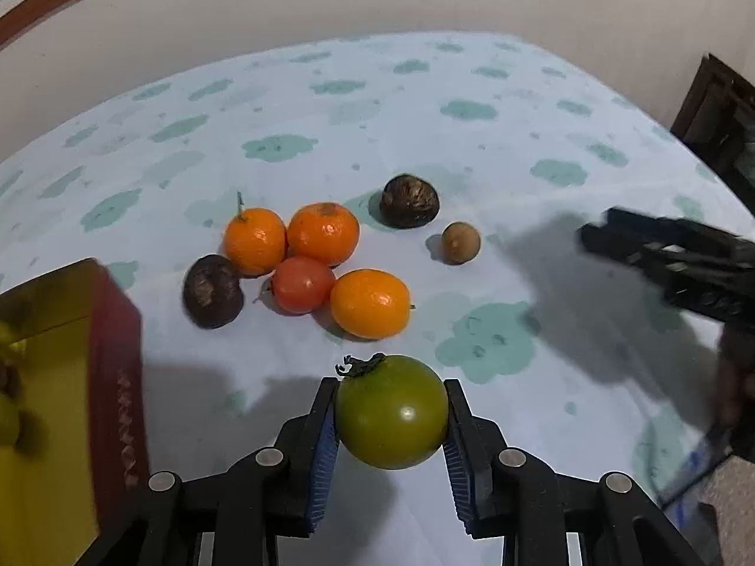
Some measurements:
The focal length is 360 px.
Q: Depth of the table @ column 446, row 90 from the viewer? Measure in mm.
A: The table @ column 446, row 90 sits about 383 millimeters away.
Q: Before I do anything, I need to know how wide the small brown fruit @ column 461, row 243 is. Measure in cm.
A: Around 2.5 centimeters across.
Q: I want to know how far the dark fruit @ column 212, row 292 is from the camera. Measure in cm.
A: Depth: 17.6 centimeters.
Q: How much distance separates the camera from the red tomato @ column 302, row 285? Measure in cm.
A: It's roughly 17.8 centimeters from the lens.
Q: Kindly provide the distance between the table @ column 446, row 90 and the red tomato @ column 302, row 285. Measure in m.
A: It's about 0.334 meters.
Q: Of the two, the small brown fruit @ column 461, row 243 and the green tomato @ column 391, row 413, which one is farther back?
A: The small brown fruit is the more distant one.
